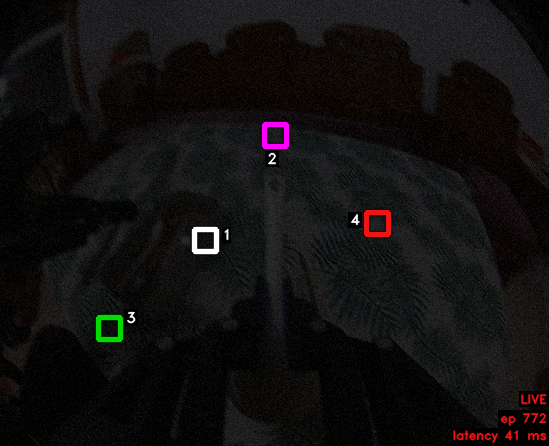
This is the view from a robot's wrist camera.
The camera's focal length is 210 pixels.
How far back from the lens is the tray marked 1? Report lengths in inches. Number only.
11.7
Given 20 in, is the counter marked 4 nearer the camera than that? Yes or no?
Yes
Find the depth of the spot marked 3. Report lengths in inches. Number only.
8.9
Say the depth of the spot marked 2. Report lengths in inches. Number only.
24.6
